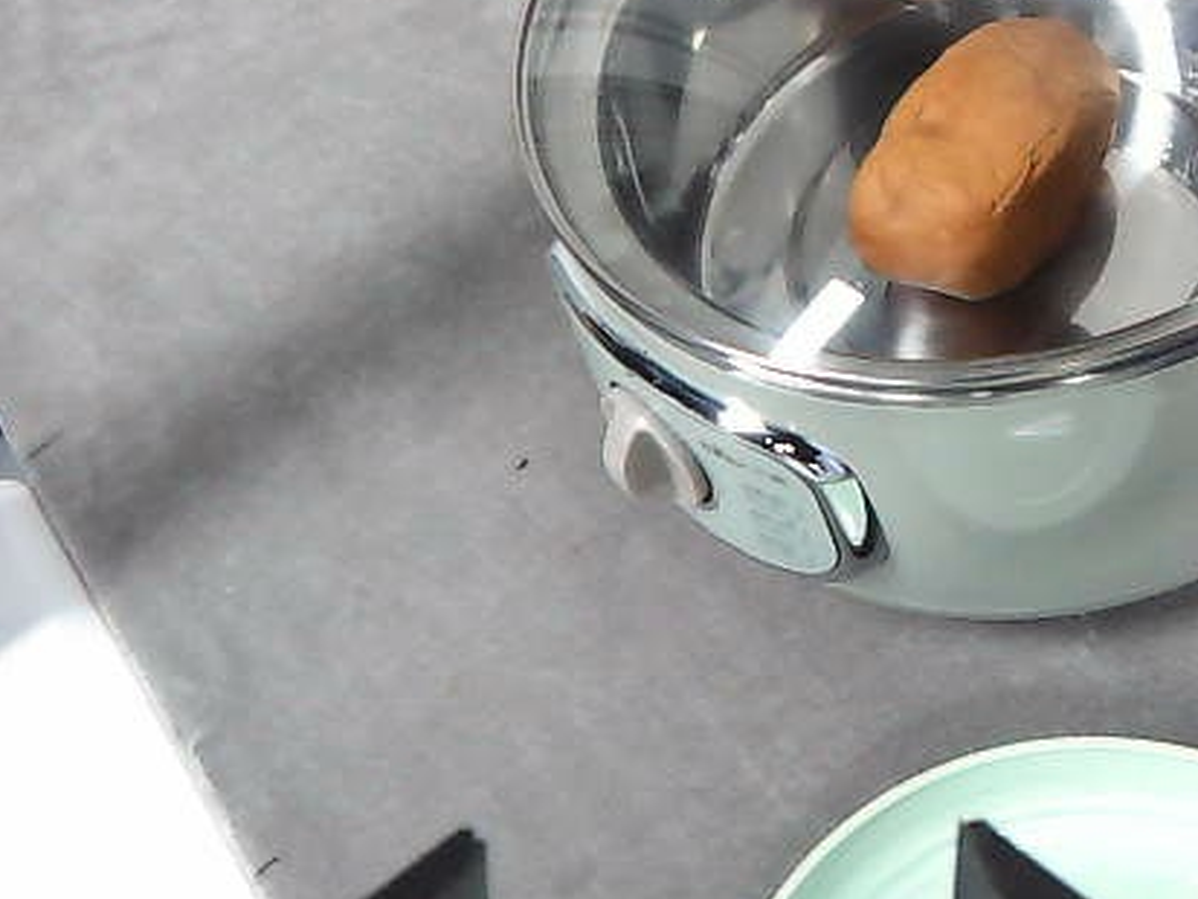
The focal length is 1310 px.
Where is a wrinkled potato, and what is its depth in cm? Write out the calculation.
Position in the image: (976, 181)
Opposite edges: (921, 286), (1061, 22)
Size in the image = sqrt((1061 - 921)^2 + (286 - 22)^2) = 299 px
Physical size ≈ 8.3 cm
Depth = focal length * physical size / size in the image = 1310 * 8.3 / 299 = 36.4 cm
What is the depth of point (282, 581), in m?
0.47
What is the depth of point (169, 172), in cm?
58.7
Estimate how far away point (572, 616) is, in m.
0.43
